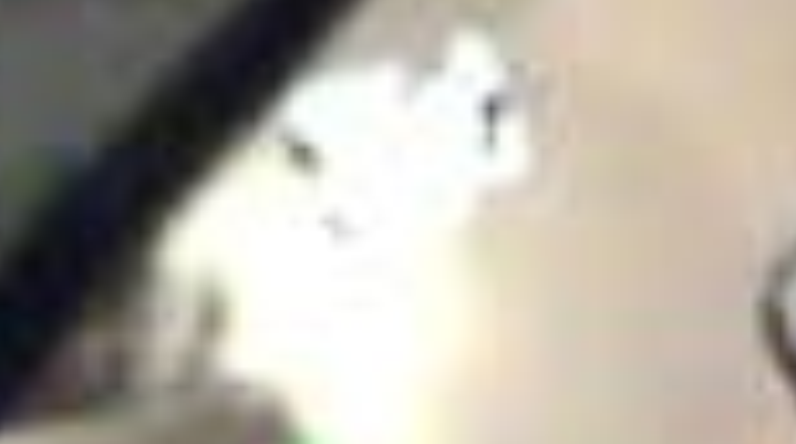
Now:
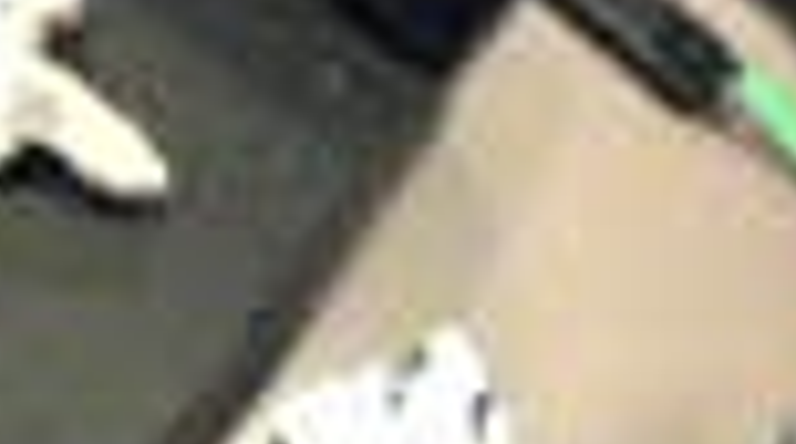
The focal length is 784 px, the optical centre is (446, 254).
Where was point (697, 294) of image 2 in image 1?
[752, 46]
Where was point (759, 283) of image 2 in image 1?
out of view
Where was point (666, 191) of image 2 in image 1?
out of view
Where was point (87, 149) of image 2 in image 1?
out of view
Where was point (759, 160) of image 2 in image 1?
out of view
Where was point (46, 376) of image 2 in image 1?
[76, 64]
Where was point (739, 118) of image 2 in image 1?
out of view
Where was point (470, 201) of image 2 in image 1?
out of view
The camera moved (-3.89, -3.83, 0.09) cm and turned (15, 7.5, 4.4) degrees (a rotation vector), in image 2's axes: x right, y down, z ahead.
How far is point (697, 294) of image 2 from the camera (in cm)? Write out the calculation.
Same point in image 1: (752, 46)
Lens distortion: too large to triangulate
Depth ≈ 45.8 cm
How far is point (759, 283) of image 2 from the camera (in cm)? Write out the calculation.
Same point in image 1: out of view, so can't triangulate
Depth ≈ 48.4 cm
